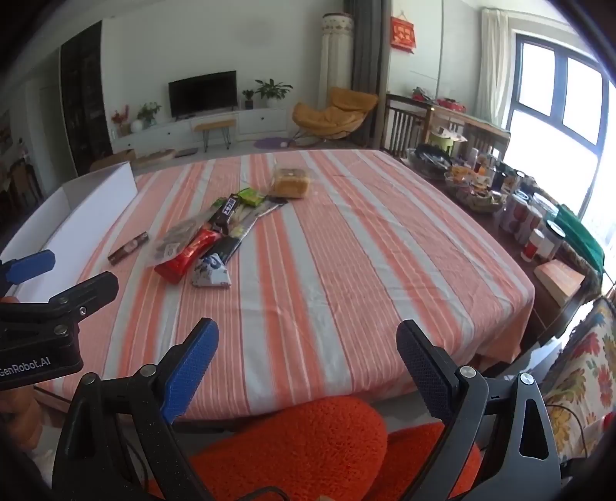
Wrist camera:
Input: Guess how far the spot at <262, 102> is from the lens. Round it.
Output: 2.5 m
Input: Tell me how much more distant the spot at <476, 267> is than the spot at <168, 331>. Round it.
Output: 0.1 m
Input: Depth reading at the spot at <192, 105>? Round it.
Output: 2.3 m
